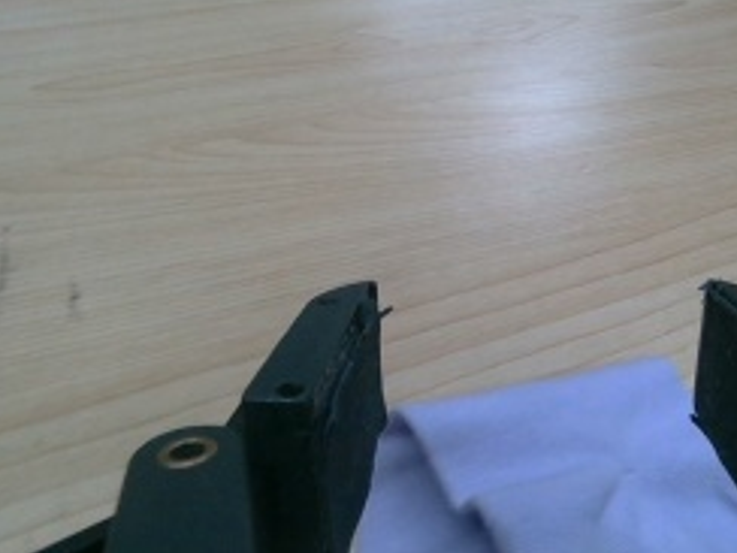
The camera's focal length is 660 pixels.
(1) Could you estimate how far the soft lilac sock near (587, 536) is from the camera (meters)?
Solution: Roughly 0.144 meters
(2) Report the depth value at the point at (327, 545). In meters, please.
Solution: Roughly 0.075 meters
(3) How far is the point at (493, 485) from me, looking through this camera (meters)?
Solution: Roughly 0.153 meters
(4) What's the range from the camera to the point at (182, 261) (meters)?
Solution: Roughly 0.230 meters
